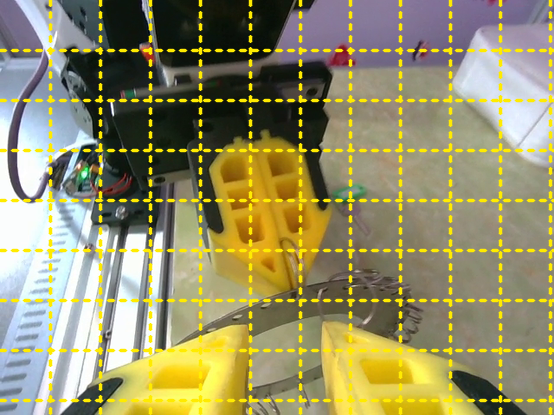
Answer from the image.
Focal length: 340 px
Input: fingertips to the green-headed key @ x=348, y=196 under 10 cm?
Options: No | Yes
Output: No
